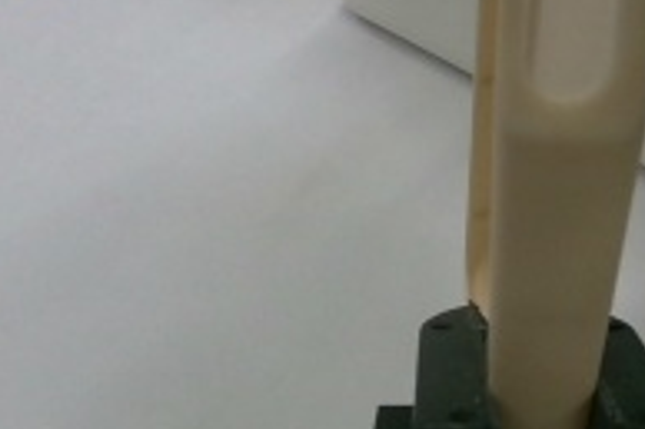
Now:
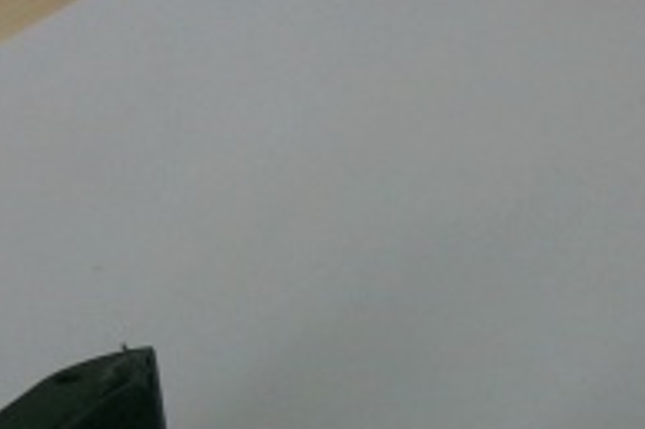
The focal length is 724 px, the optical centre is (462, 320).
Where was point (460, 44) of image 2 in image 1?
[89, 271]
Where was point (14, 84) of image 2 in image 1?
out of view
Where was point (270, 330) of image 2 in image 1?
out of view
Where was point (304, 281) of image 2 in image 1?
out of view
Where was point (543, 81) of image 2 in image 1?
[182, 341]
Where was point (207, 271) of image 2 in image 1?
out of view
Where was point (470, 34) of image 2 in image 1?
[108, 256]
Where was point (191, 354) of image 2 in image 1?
out of view
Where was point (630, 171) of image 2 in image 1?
out of view
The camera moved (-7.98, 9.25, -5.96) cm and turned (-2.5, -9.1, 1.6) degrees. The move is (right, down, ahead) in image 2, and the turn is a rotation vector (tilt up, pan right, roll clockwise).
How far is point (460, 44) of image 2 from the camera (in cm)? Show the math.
In image 1: (89, 271)
Lens distortion: small
Corrected for the turn = (89, 271) rotated by (2.5, 9.1, -1.6) degrees = (222, 252)
Shift in x = 222 - 460 = -238 px
Pixels from centre = 222 - 462 = -240 px
Depth = (focal length × move right - pixels from centre × move ahead) / shift = (724 × (-7.98) - (-240) × (-5.96)) / (-238) = (-5777.52 - 1430.4) / (-238) = -7207.92 / (-238) = 30.3 cm
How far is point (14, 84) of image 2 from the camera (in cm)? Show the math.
In image 1: out of view, so can't triangulate
Estimated depth ≈ 31.0 cm
